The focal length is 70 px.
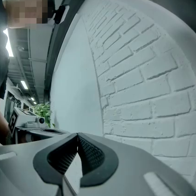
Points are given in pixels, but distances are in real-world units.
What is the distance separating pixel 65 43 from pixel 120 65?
46.39 inches

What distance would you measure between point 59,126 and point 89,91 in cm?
101.2

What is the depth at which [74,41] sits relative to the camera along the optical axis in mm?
701

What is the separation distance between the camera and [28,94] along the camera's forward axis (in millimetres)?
2909

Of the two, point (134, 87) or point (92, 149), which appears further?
point (134, 87)

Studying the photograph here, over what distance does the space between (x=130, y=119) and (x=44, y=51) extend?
2039 millimetres

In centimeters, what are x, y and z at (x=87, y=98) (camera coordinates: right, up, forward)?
(-6.4, -0.4, 45.4)

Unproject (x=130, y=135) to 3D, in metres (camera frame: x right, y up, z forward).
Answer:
(0.128, -0.139, 0.246)

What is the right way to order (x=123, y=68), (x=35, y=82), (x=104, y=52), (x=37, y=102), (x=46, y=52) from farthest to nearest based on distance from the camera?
1. (x=37, y=102)
2. (x=35, y=82)
3. (x=46, y=52)
4. (x=104, y=52)
5. (x=123, y=68)

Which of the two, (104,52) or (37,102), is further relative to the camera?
(37,102)

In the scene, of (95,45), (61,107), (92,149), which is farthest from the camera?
(61,107)

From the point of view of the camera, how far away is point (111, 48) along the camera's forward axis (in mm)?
325

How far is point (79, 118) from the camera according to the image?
0.52m

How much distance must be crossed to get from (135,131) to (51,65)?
2.36m

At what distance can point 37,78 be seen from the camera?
189.5 cm

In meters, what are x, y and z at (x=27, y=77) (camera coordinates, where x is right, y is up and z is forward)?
(-2.682, 0.872, 1.799)

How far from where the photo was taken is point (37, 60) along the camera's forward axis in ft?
4.26

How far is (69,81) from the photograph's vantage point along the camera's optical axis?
715 millimetres

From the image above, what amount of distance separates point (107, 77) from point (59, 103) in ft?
3.17

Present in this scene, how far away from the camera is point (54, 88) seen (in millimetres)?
1543

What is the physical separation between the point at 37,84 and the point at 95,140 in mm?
3305

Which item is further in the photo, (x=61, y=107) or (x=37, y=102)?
(x=37, y=102)

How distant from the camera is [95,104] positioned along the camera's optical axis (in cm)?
39.8
